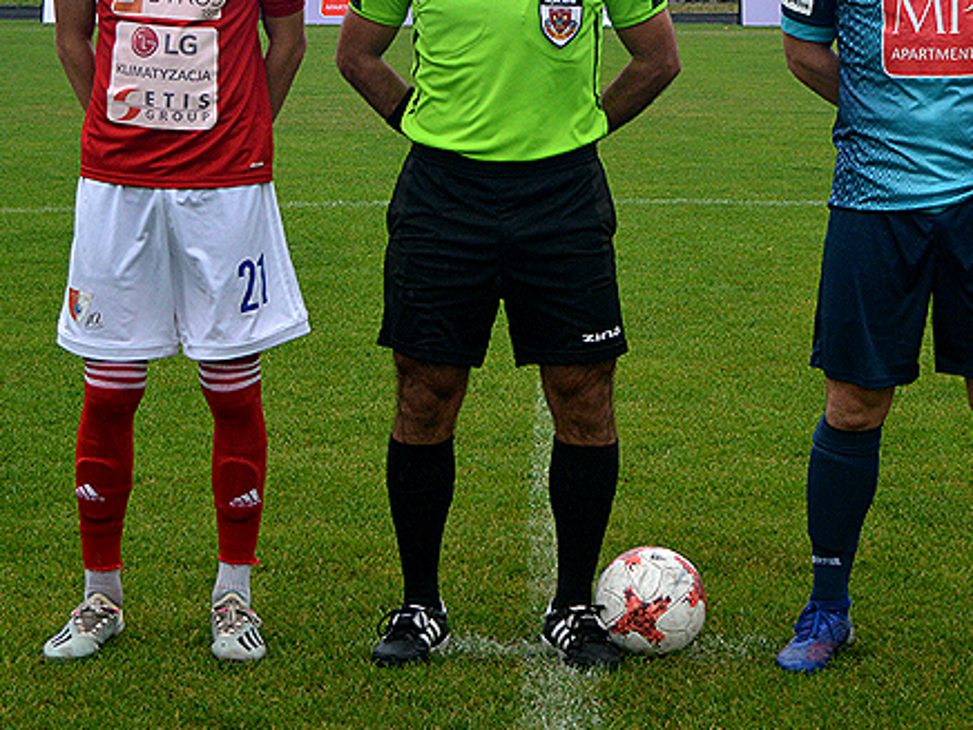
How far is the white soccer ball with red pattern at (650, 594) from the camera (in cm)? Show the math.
Opposite edges: (595, 600), (705, 600)
Real size ~ 28.5 cm
Size in pixels = 705 - 595 = 110 px
Focal length ~ 1650 px
Depth = focal length * real size / size in pixels = 1650 * 28.5 / 110 = 427.5 cm
